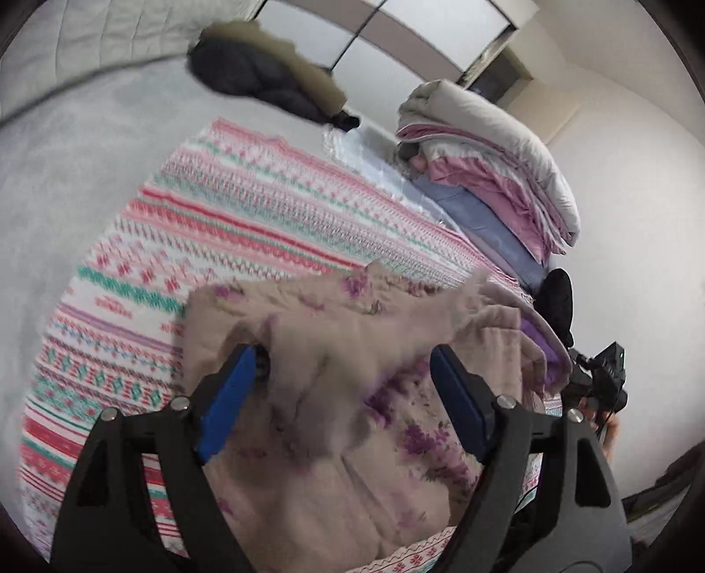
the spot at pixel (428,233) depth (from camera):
680 millimetres.
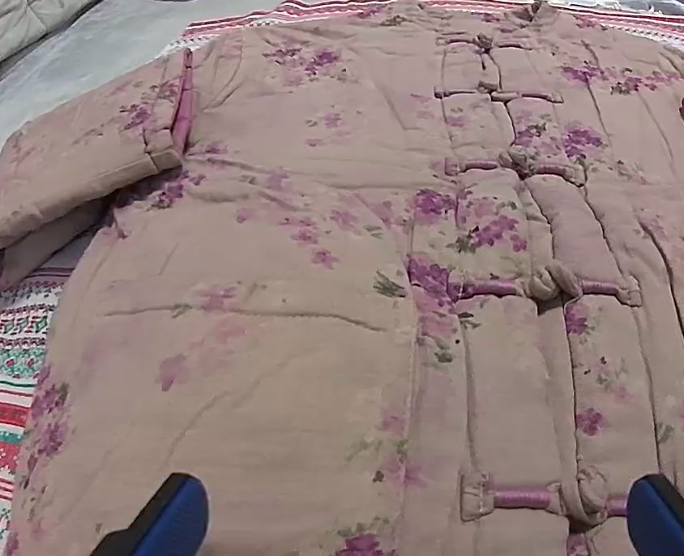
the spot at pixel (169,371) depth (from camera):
189 millimetres.
